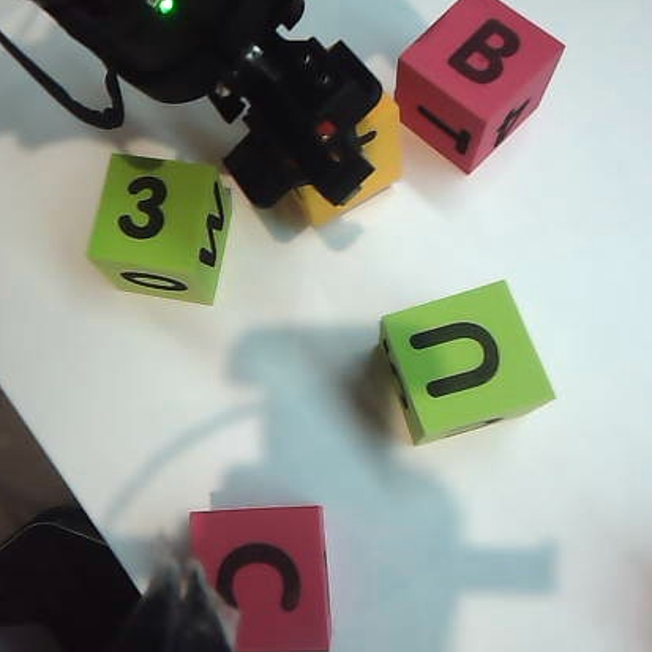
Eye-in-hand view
The red cube at column 261, row 556 — depth?
a. 273 mm b. 142 mm
Answer: a.
How wide do my fingers need to spread to hold the red cube at column 261, row 556?
a. 69 mm b. 43 mm
Answer: b.
At what distance from the camera does the lime green cube at column 160, row 236 appear?
a. 546 mm b. 314 mm c. 952 mm
Answer: b.
